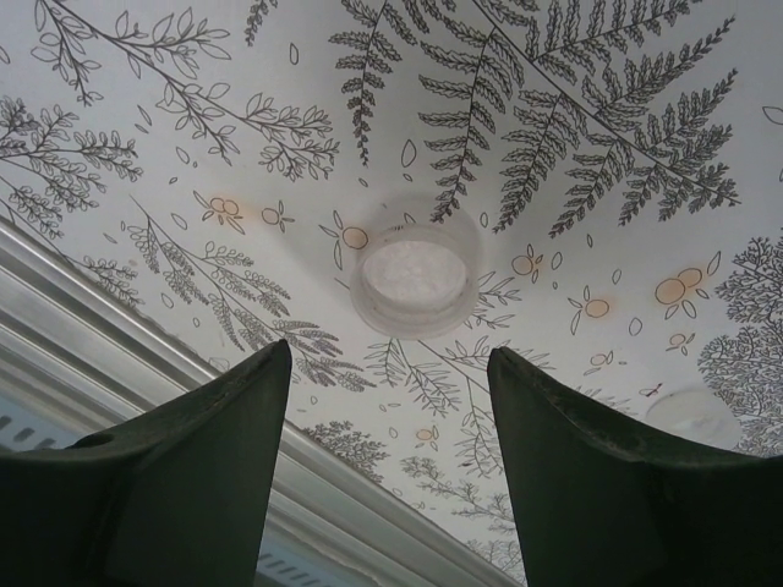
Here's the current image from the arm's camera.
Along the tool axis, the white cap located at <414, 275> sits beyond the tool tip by 2.9 centimetres.
